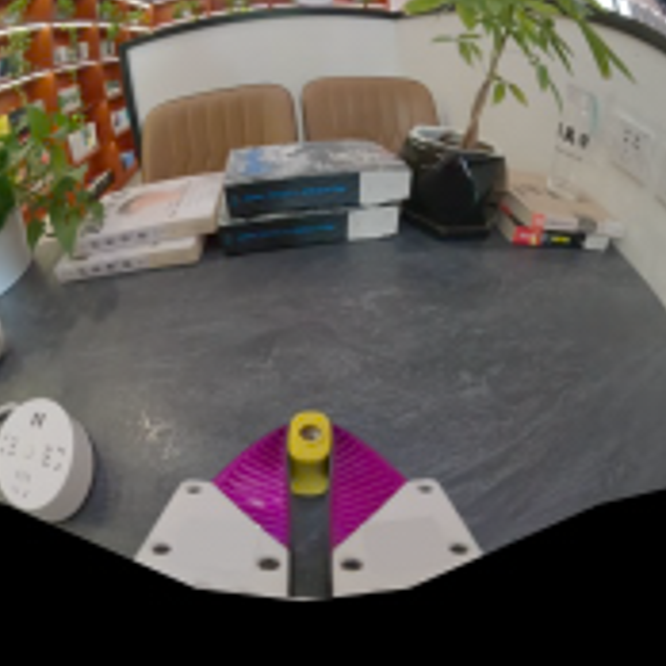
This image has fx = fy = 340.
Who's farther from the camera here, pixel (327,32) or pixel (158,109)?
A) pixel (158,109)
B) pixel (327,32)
B
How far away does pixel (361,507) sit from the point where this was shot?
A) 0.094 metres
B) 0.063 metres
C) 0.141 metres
A
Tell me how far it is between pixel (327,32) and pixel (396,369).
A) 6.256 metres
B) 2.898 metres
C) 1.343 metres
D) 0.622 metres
C
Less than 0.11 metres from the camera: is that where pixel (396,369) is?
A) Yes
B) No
B
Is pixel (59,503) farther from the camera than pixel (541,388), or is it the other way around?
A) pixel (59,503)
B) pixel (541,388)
B
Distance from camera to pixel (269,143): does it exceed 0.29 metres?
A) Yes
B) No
A
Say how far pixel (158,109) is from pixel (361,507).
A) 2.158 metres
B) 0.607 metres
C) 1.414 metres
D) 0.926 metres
D
